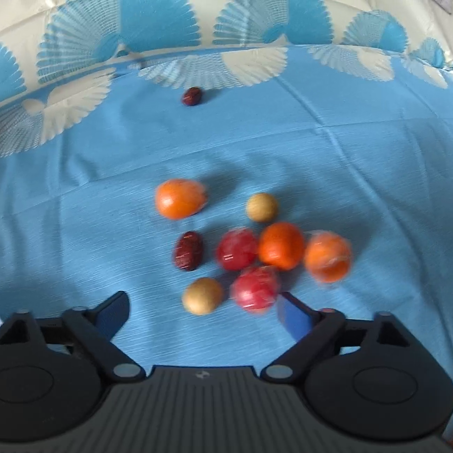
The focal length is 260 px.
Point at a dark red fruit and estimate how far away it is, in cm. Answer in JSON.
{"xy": [189, 247], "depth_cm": 19.3}
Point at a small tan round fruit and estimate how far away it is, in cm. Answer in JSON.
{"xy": [203, 296], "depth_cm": 17.3}
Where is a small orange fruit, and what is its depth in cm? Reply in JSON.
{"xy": [329, 258], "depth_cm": 16.9}
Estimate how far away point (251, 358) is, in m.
0.164
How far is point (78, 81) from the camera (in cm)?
33.5
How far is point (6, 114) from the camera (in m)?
0.317
